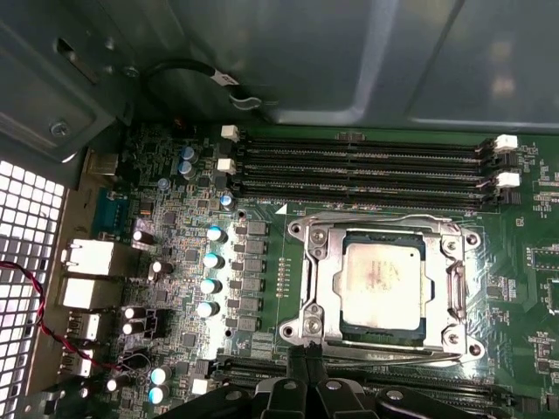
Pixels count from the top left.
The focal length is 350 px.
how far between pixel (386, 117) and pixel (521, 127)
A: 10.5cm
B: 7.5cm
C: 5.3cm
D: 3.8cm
B: 7.5cm
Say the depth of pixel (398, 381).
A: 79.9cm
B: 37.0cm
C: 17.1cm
C: 17.1cm
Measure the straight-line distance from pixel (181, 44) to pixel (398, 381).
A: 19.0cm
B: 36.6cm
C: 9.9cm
A: 19.0cm
